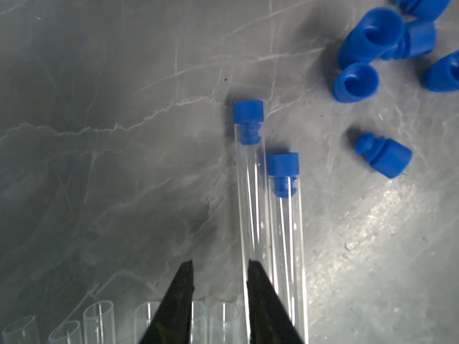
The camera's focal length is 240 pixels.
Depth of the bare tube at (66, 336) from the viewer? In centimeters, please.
14.1 centimeters
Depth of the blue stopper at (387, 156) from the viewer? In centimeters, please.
10.7 centimeters
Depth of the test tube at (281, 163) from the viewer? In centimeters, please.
11.4 centimeters
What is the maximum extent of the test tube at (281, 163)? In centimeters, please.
6.3 centimeters
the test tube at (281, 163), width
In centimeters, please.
1.6 centimeters
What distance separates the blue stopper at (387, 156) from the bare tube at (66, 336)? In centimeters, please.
20.0 centimeters
